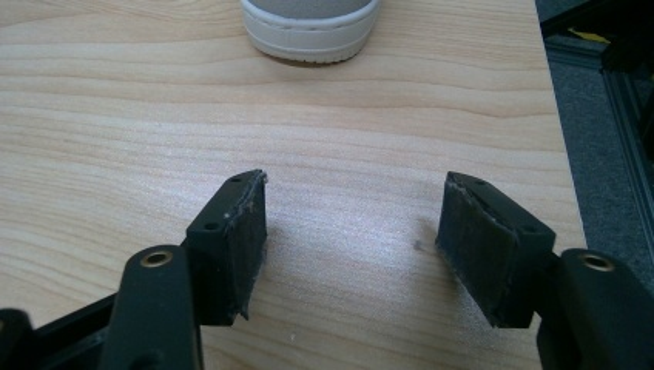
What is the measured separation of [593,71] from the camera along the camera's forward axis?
1058 mm

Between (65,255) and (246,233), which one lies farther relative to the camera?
(65,255)

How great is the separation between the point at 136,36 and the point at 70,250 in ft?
0.34

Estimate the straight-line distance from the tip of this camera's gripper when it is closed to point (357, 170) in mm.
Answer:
15

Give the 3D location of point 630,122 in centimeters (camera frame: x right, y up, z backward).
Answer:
(87.2, 17.9, -95.7)

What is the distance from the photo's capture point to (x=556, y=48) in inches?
43.65

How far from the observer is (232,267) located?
67 millimetres

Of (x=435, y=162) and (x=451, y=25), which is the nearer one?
(x=435, y=162)

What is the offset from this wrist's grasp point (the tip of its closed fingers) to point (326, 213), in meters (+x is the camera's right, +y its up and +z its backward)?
(-0.009, -0.003, 0.000)

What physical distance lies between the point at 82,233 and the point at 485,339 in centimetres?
12.8

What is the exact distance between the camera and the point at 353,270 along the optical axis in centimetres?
10.3

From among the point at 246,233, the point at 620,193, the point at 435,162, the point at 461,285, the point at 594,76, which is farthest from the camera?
the point at 594,76

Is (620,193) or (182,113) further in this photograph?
(620,193)

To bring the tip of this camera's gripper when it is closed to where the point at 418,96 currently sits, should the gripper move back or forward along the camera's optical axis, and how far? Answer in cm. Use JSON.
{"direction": "forward", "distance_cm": 2.6}

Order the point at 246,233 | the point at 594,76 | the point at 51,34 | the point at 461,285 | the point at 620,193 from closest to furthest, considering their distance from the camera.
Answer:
the point at 246,233 → the point at 461,285 → the point at 51,34 → the point at 620,193 → the point at 594,76

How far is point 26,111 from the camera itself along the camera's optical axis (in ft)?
0.44

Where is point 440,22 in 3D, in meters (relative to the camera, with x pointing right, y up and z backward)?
(0.055, 0.079, -0.162)

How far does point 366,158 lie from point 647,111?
1.27m

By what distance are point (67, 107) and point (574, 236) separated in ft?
0.64

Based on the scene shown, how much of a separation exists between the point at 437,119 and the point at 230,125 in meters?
0.08

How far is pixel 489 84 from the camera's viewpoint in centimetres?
14.2

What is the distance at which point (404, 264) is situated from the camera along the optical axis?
104 millimetres

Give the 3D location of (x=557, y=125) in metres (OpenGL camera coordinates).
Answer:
(0.091, 0.023, -0.131)

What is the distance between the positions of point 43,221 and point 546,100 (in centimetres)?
19.3

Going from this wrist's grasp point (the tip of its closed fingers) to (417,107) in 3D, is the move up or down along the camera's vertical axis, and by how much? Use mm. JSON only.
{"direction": "up", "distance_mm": 38}

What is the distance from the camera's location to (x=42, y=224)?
0.11 metres

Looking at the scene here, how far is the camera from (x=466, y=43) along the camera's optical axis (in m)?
0.15
